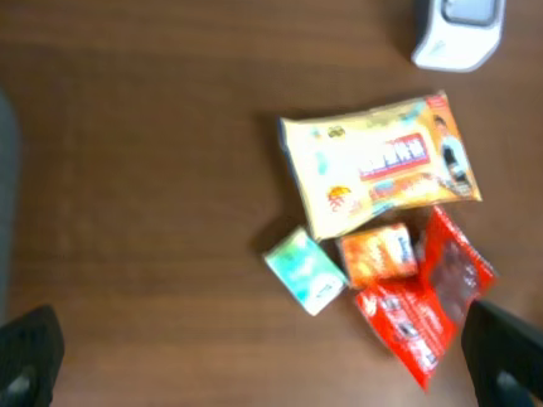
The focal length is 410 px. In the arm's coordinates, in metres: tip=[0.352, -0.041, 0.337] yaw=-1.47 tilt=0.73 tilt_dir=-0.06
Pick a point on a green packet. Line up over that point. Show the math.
Green packet: pixel (310, 275)
Going straight down, the gripper lands at: (214, 297)
Offset right in the image ~ 0.096 m
Offset up in the image ~ 0.023 m
Image right, in the arm's axes = (cos(yaw), sin(yaw)) = (cos(-1.47), sin(-1.47)) = (0.101, -0.995)
Image up, in the arm's axes = (-sin(yaw), cos(yaw)) = (0.995, 0.101)
Move = offset right * image right + offset up * image up = 0.096 * (0.101, -0.995) + 0.023 * (0.995, 0.101) = (0.033, -0.093) m
Target = tip + move = (0.352, -0.041) + (0.033, -0.093) = (0.385, -0.134) m
Length of the move = sqrt(0.033**2 + (-0.093)**2) = 0.099 m
Already lined up (within 0.02 m)? 0.099 >= 0.02, so no
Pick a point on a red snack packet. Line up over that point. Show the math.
Red snack packet: pixel (413, 308)
Going straight down, the gripper lands at: (214, 297)
Offset right in the image ~ 0.195 m
Offset up in the image ~ -0.009 m
Image right, in the arm's axes = (cos(yaw), sin(yaw)) = (cos(-1.47), sin(-1.47)) = (0.101, -0.995)
Image up, in the arm's axes = (-sin(yaw), cos(yaw)) = (0.995, 0.101)
Move = offset right * image right + offset up * image up = 0.195 * (0.101, -0.995) + (-0.009) * (0.995, 0.101) = (0.011, -0.195) m
Target = tip + move = (0.352, -0.041) + (0.011, -0.195) = (0.363, -0.236) m
Length of the move = sqrt(0.011**2 + (-0.195)**2) = 0.195 m
Already lined up (within 0.02 m)? 0.195 >= 0.02, so no
